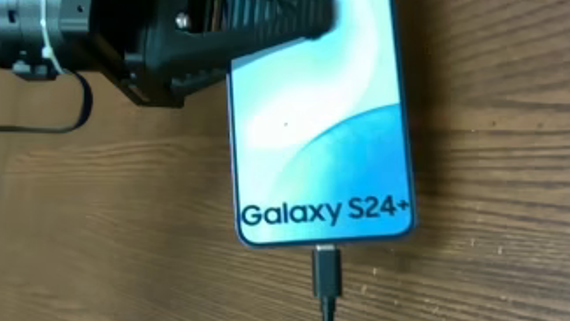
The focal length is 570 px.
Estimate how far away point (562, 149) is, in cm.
22.6
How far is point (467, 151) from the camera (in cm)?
25.9
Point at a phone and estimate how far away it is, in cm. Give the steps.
Location: (318, 92)
Opposite edges: (228, 79), (399, 63)
Span in pixels = √((399 - 228)² + (79 - 63)²) = 172 px
Physical span ≈ 7.3 cm
Depth = focal length × physical span / span in pixels = 570 × 7.3 / 172 = 24.2 cm
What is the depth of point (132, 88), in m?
0.277
